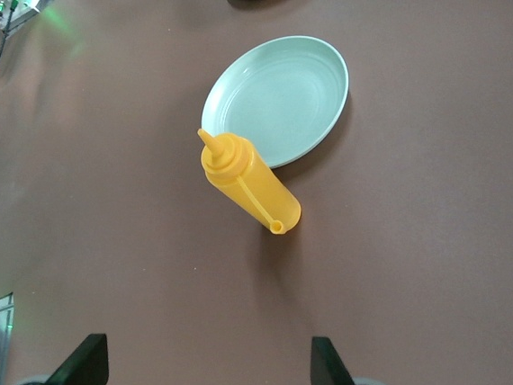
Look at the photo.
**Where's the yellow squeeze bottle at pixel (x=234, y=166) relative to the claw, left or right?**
Right, no doubt.

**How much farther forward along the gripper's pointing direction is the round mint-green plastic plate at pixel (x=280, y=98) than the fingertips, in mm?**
317 mm in the pointing direction.

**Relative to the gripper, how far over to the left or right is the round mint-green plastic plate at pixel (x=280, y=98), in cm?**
7.3 cm to the right, more or less.

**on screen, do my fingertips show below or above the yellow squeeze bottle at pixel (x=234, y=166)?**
In the photo, the fingertips are below the yellow squeeze bottle at pixel (x=234, y=166).

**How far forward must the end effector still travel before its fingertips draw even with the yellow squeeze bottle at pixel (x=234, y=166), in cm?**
11.6 cm from the fingertips.

